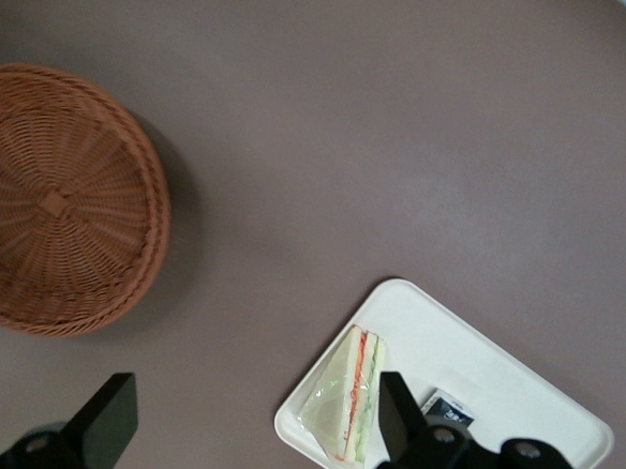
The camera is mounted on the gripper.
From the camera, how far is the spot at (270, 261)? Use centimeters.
50.5
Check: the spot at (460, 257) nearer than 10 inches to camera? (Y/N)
N
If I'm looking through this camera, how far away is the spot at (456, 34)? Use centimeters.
45.9
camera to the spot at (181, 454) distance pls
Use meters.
0.549
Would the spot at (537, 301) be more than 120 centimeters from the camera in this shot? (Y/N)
N
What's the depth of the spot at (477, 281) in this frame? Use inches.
19.7
